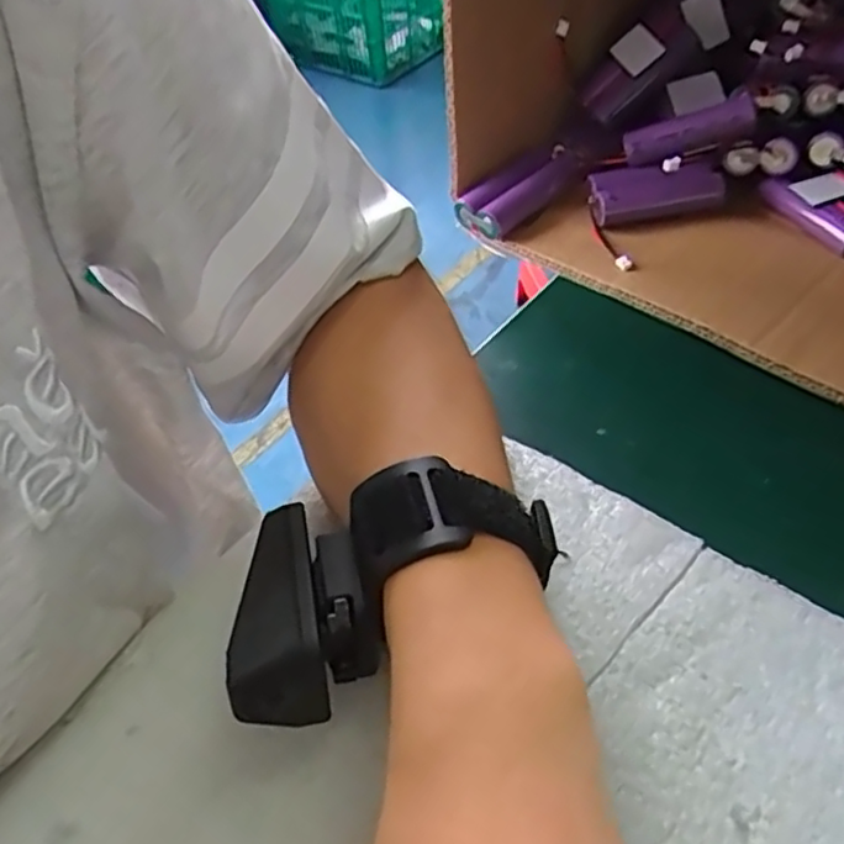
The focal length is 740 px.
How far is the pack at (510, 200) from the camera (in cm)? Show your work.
Edges: (466, 229), (574, 154)
Real size ≈ 7.5 cm
Size in the image = √((574 - 466)² + (229 - 154)²) = 131 px
Depth = focal length · real size / size in the image = 740 · 7.5 / 131 = 42.4 cm
